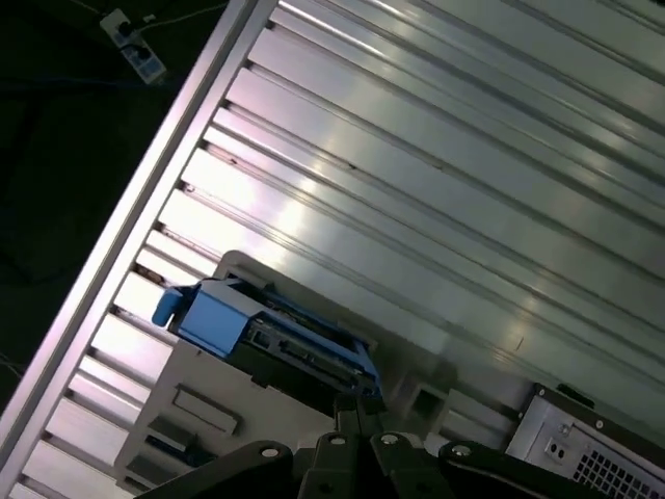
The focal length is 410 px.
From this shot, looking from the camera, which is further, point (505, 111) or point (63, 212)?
point (63, 212)

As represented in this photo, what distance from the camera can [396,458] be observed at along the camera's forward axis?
10.2 centimetres

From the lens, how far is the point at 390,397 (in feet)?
1.119

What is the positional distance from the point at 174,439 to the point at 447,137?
33.2cm

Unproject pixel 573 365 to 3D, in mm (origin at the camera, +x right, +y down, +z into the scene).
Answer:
(207, 95, 349)

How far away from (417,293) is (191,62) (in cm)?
113.9

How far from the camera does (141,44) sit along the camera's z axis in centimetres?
118.1

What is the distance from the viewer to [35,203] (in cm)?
118.8

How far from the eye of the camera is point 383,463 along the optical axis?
0.100 meters

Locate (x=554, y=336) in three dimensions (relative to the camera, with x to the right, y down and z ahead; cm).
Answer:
(19.2, 7.0, 35.0)

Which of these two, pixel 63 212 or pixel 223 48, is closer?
pixel 223 48

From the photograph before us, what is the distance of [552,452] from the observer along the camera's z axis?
30.7 centimetres

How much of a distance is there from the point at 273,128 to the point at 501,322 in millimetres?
258

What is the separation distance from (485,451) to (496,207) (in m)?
0.281

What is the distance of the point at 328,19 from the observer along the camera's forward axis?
36.1 cm

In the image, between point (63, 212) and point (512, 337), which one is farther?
point (63, 212)

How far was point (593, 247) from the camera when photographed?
353 millimetres

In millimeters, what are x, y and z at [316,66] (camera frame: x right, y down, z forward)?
(-12, -164, 358)

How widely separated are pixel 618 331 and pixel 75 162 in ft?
4.397

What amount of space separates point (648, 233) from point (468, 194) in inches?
6.35

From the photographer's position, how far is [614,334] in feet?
1.150
